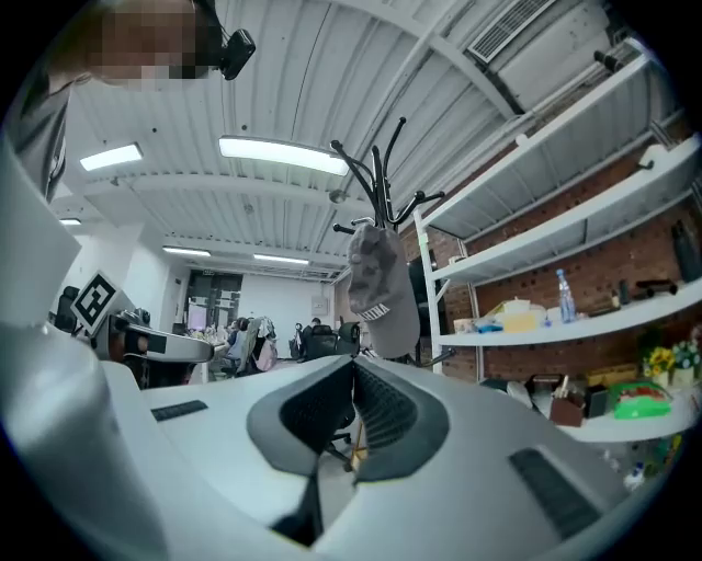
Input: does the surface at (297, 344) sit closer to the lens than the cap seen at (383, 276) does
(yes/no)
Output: no
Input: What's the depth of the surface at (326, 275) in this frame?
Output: 15.2ft
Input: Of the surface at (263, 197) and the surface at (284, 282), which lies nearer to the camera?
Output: the surface at (263, 197)
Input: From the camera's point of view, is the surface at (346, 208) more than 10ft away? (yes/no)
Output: no
